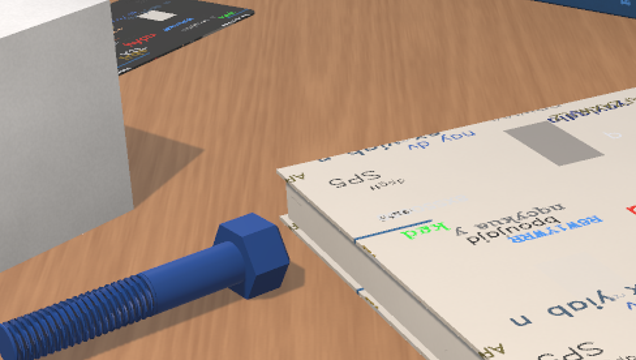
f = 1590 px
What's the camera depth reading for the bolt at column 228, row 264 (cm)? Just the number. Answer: 34.7
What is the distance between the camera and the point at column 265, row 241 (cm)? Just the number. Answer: 34.9
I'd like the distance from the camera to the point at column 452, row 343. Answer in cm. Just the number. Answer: 31.5
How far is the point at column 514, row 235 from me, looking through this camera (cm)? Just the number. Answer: 34.5
